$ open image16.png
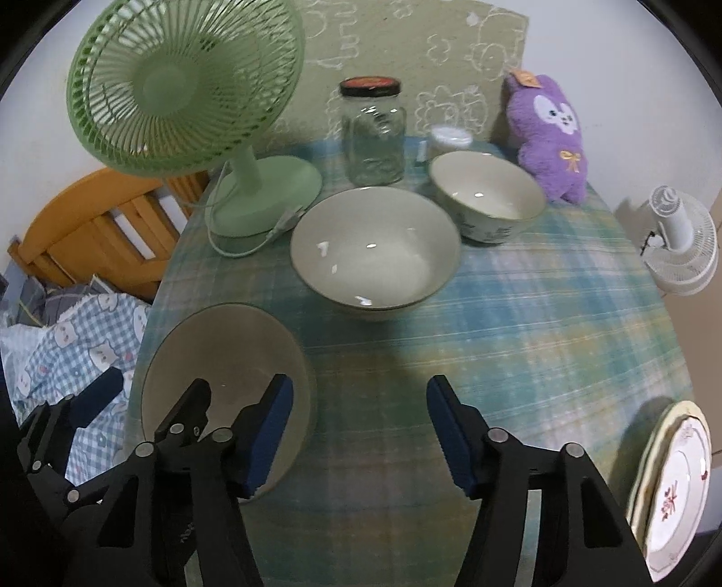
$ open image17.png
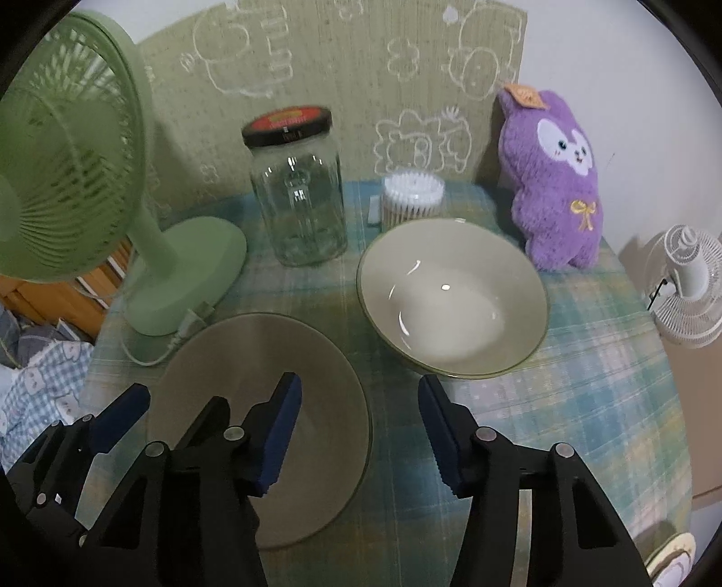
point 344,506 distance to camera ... 3.7 in
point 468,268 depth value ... 7.7 in
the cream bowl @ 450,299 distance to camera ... 8.0 in
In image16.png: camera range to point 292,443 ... 5.0 in
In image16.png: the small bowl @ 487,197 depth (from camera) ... 10.8 in
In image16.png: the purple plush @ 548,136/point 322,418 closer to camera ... Point 322,418
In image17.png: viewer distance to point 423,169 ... 12.6 in
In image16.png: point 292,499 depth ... 6.6 in
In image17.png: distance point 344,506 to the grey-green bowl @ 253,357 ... 3.8 in
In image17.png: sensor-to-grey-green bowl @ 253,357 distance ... 6.1 in
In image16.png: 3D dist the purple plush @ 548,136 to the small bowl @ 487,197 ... 6.5 in
